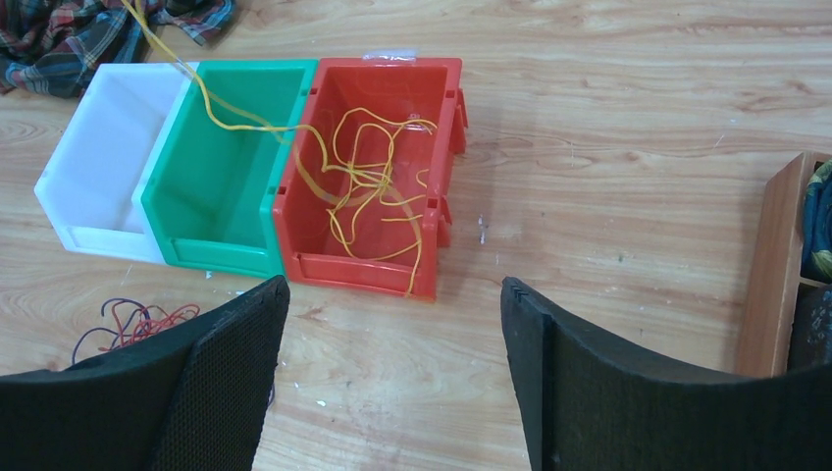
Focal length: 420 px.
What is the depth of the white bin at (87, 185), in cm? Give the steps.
Physical size ≈ 18.3 cm
Edges: (95, 254), (121, 64)
Size in the image = √((121 - 95)² + (254 - 64)²) = 192 px
Depth = focal length × physical size / size in the image = 420 × 18.3 / 192 = 40.0 cm
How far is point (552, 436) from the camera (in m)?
0.10
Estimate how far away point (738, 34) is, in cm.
36.1
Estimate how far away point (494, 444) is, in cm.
29.0
